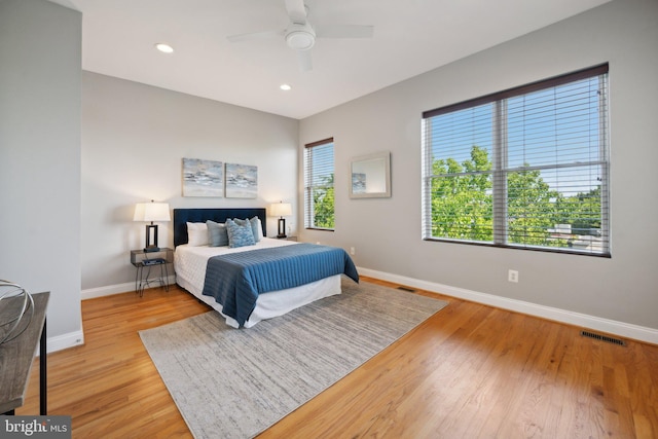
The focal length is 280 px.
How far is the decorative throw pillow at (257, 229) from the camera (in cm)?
434.4
